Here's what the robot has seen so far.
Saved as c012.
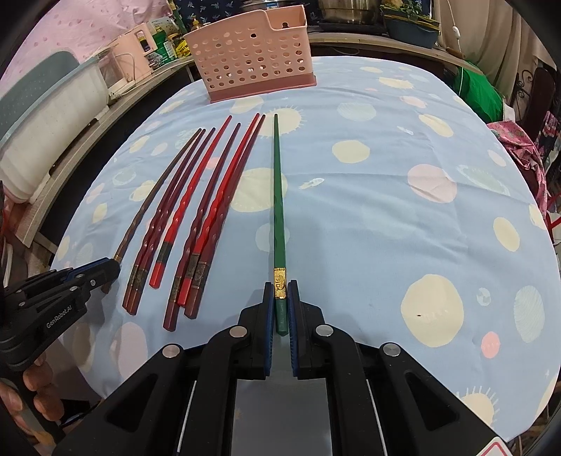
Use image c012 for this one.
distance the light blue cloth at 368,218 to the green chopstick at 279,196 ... 6.9 centimetres
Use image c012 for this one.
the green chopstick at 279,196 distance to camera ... 16.6 centimetres
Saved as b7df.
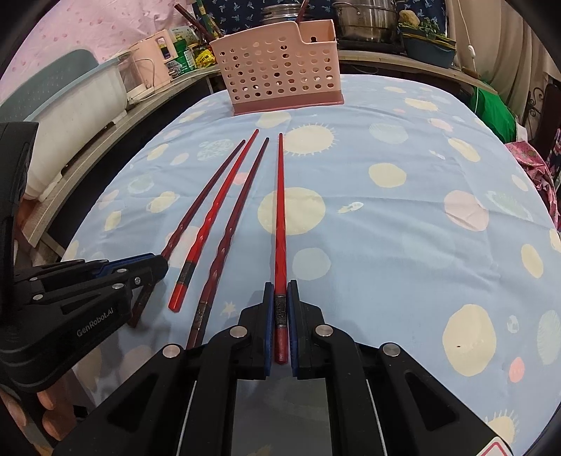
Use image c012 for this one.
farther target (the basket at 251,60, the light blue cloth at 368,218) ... The basket
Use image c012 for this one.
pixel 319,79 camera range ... 29.4 centimetres
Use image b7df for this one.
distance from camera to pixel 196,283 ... 14.6 centimetres
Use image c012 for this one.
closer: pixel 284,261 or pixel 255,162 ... Pixel 284,261
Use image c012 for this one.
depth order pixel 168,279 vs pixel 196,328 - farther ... Pixel 168,279
